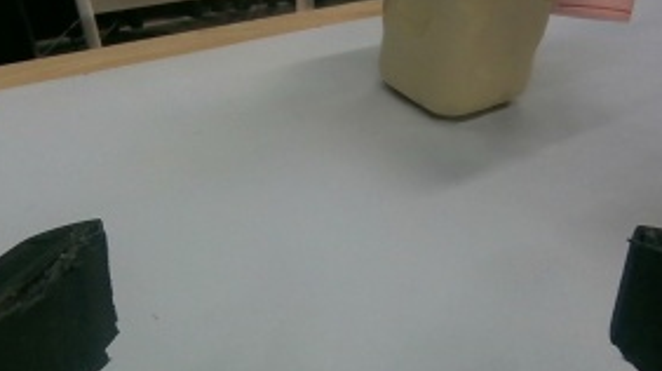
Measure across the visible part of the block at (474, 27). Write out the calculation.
True span ≈ 9.7 cm
Edge pixels: (384, 21), (543, 33)
Span in pixels = sqrt((543 - 384)^2 + (33 - 21)^2) = 159 px
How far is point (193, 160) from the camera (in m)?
0.29
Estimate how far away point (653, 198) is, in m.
0.27
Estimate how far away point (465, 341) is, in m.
0.20
